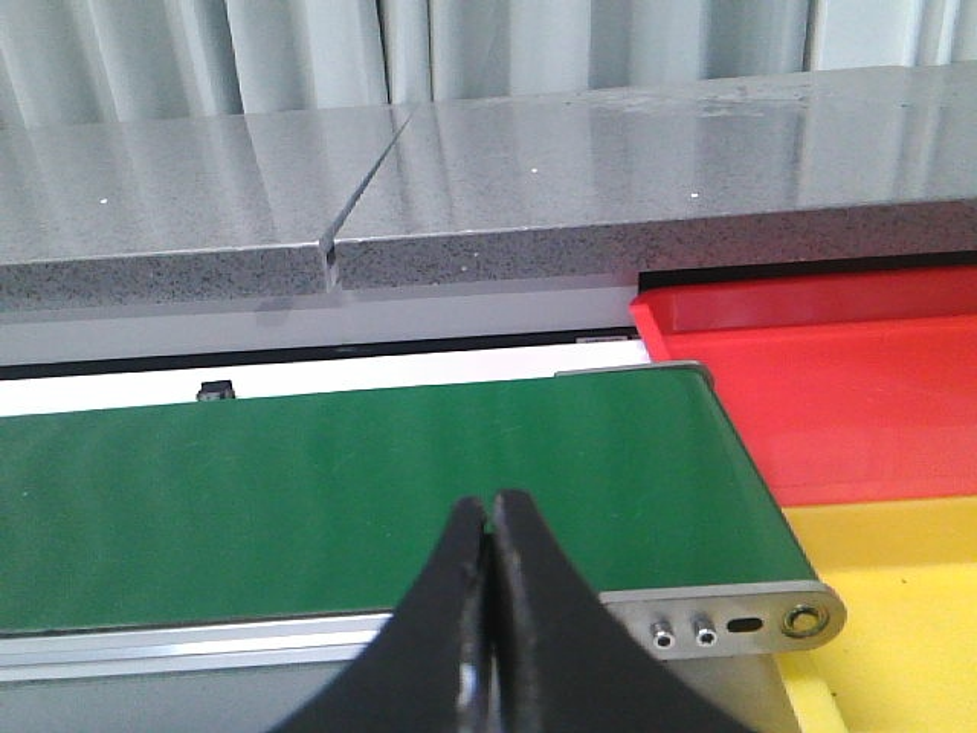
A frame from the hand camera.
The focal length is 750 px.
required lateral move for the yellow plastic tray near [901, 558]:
right
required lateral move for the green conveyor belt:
left
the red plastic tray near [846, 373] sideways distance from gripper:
right by 9.1 inches
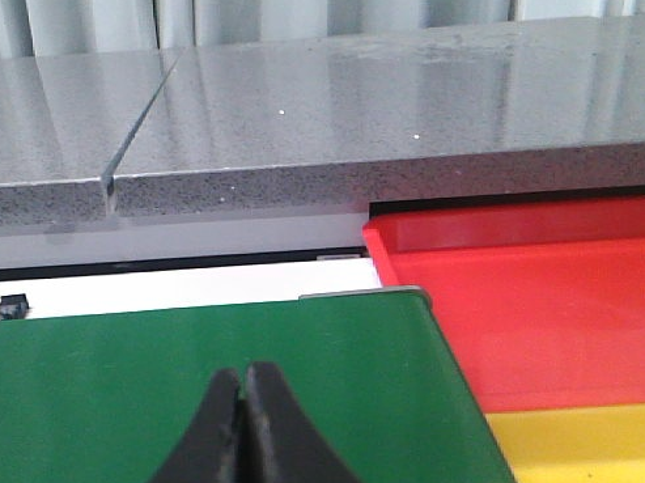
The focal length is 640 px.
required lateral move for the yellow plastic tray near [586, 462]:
right
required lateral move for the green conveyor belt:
left
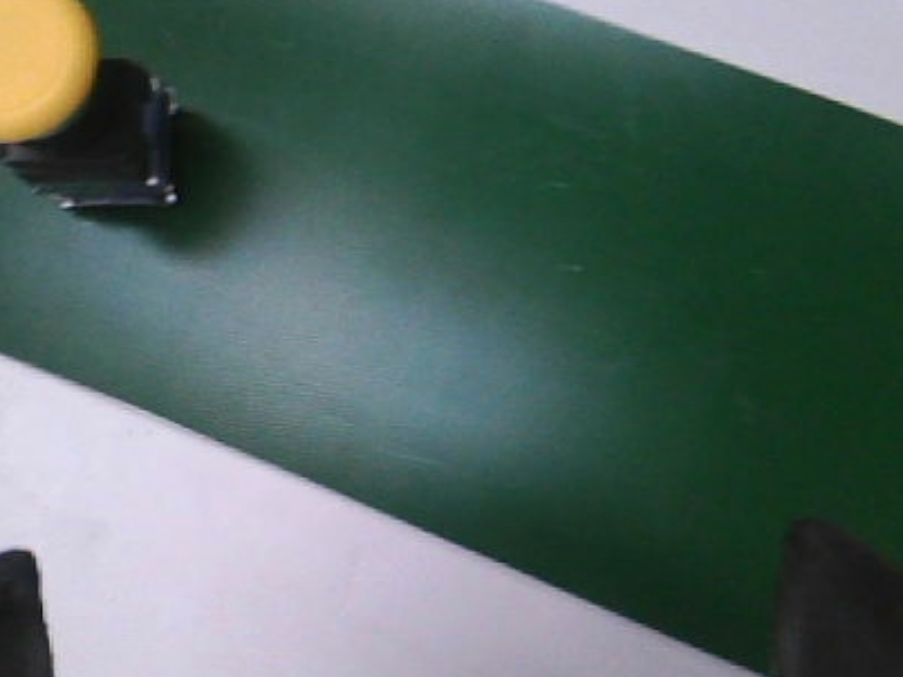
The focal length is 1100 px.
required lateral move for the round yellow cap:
left
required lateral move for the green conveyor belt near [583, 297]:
right
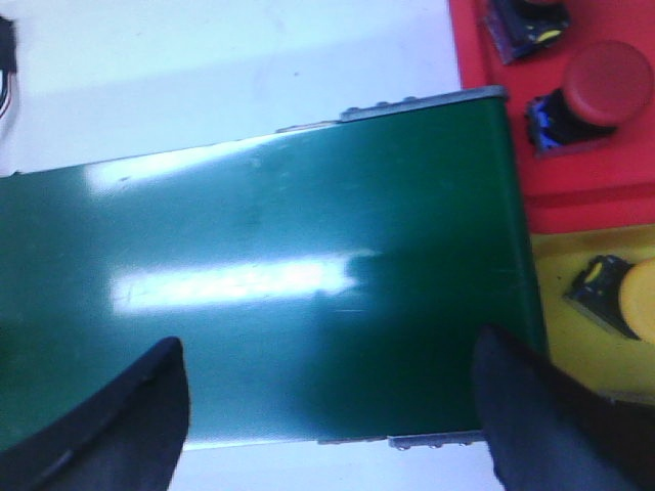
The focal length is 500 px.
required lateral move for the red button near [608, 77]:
right
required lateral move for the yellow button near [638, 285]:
right
